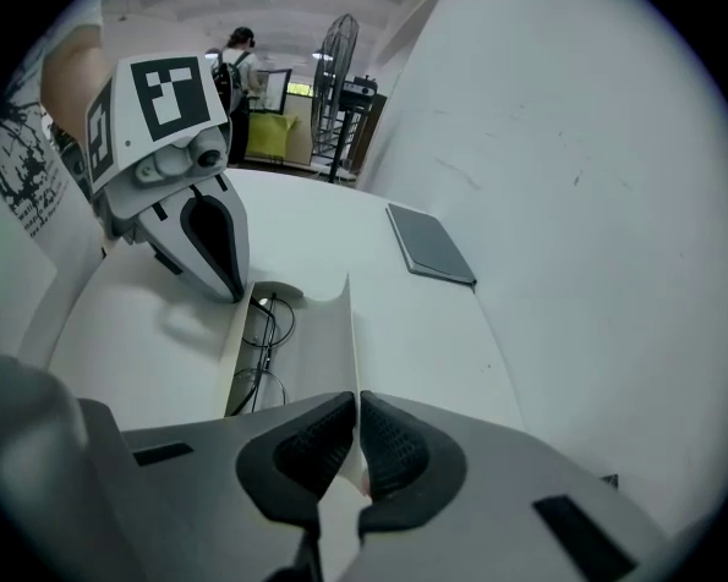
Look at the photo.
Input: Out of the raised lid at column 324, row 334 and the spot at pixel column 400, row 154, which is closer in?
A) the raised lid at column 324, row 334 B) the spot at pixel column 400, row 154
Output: A
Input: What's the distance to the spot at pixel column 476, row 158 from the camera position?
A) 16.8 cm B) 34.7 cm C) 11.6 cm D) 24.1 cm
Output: B
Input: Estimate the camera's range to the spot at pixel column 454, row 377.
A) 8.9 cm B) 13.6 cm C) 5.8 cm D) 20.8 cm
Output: D
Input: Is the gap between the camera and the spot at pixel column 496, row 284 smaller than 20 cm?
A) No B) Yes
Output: A
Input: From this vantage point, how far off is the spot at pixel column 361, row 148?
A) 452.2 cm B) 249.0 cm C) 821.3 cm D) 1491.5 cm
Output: B
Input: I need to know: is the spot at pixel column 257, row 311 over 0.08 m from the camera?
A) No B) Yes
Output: B
